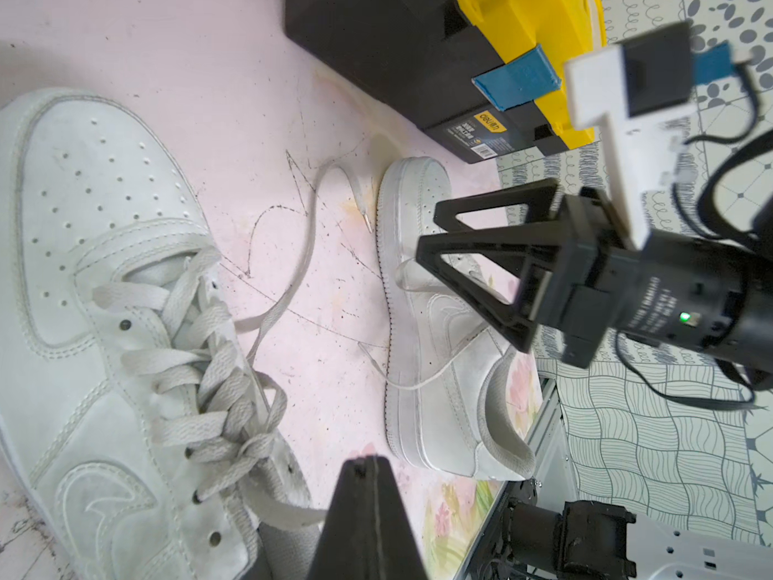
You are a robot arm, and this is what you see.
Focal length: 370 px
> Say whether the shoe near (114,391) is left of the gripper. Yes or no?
yes
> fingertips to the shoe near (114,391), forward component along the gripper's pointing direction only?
4.3 cm
